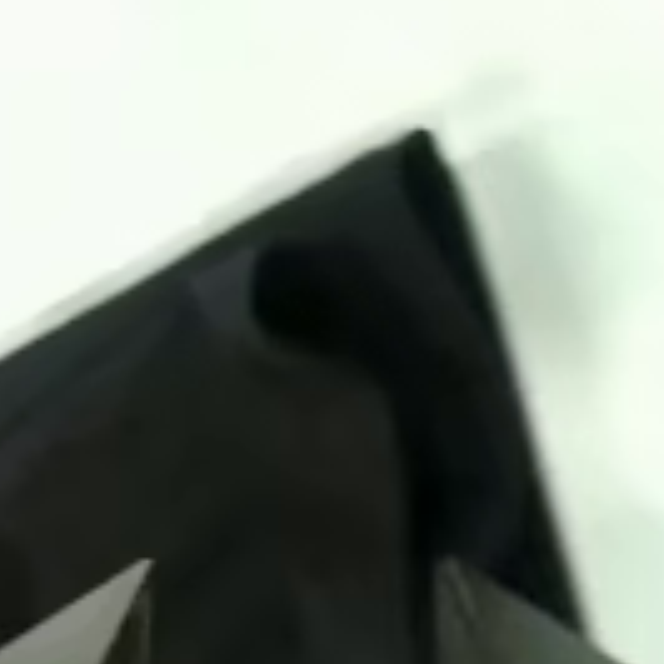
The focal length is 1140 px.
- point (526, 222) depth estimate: 9.0 in
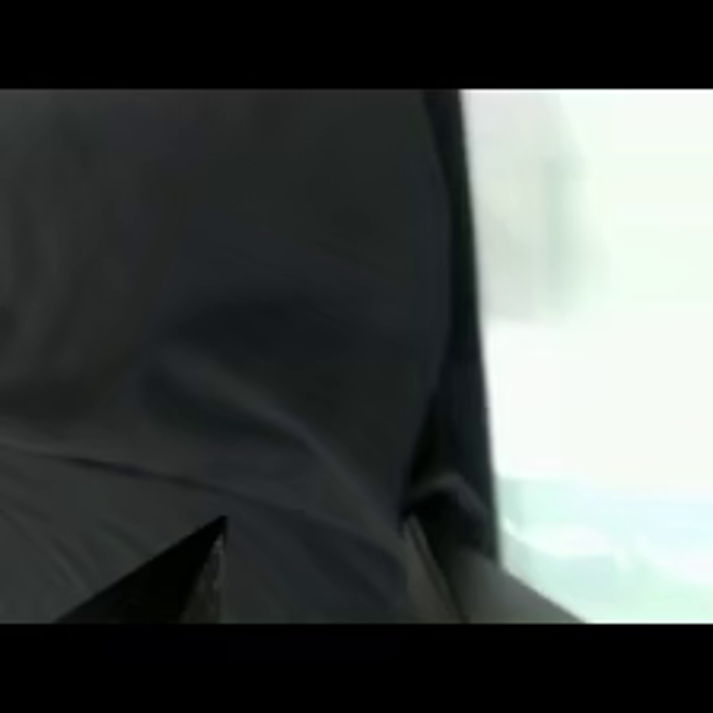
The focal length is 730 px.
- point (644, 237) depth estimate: 6.2 in
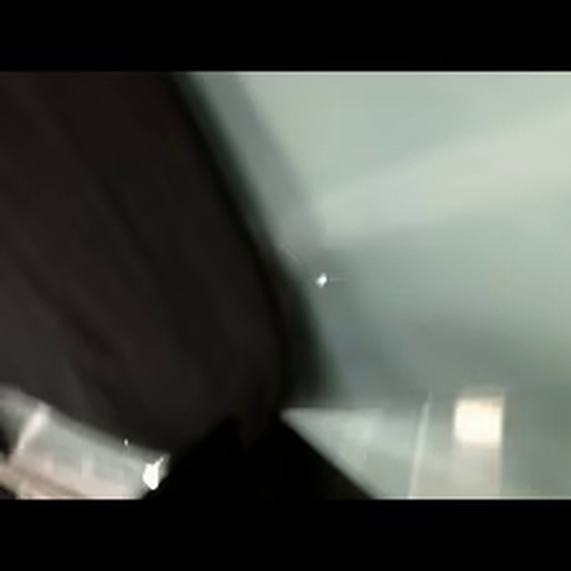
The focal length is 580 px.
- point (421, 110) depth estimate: 3.7 in
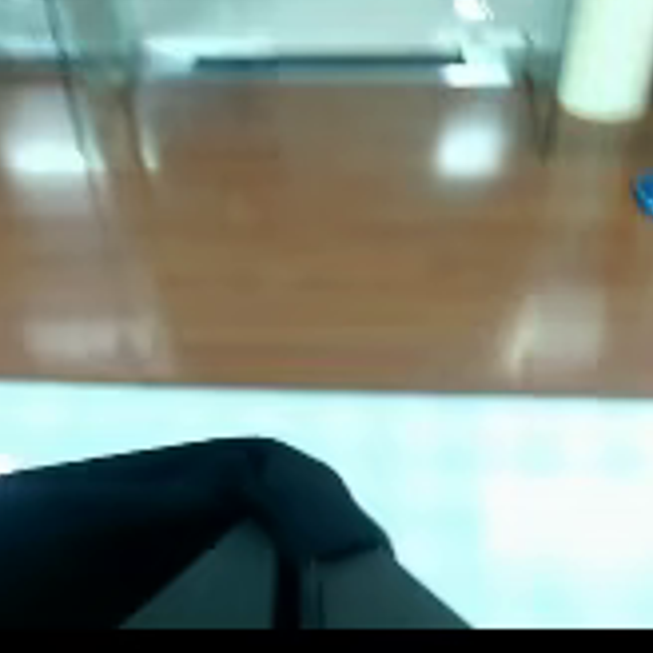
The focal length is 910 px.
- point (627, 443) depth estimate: 33.7 in
